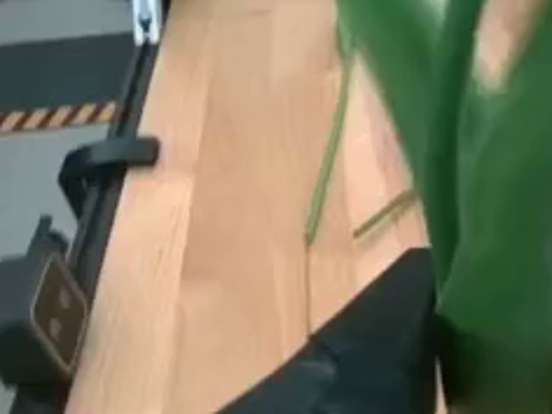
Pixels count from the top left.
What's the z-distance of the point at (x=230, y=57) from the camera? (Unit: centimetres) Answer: 60.2 cm or so.
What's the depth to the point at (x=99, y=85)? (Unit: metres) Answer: 2.270 m or so.
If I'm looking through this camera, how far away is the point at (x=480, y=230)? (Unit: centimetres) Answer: The point at (x=480, y=230) sits about 8.0 cm away.
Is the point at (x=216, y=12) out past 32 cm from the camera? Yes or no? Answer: Yes.
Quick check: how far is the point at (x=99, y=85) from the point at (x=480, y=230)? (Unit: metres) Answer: Roughly 2.275 m in a straight line.
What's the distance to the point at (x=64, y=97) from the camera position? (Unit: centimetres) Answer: Roughly 224.0 cm from the viewpoint.
